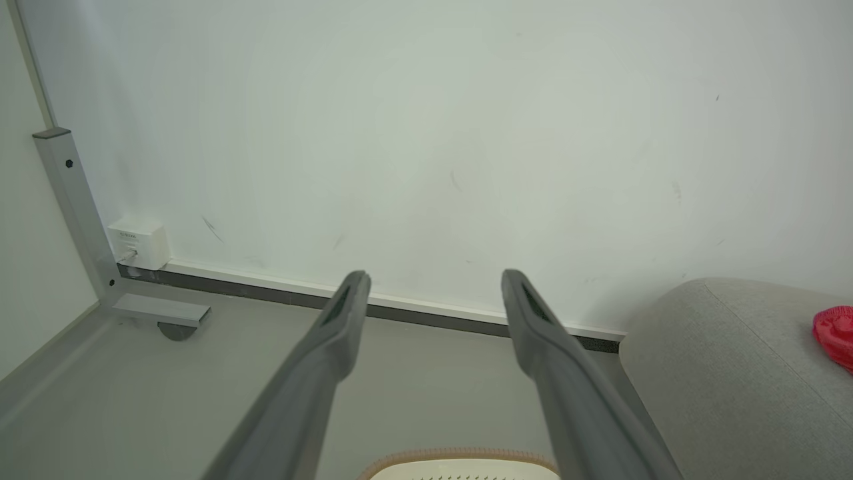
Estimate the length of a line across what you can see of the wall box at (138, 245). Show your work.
Actual size ≈ 10.3 cm
Endpoints: (137, 267), (140, 218)
Size in the image = √((140 − 137)² + (267 − 218)²) = 49 px
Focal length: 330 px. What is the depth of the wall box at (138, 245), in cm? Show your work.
Distance = focal length × actual size / size in the image = 330 × 10.3 / 49 = 69.4 cm
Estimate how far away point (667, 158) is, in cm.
58.3
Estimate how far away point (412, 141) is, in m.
0.58
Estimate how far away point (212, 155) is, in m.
0.59
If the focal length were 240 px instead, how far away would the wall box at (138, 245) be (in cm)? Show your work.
Distance = focal length × actual size / size in the image = 240 × 10.3 / 49 = 50.4 cm
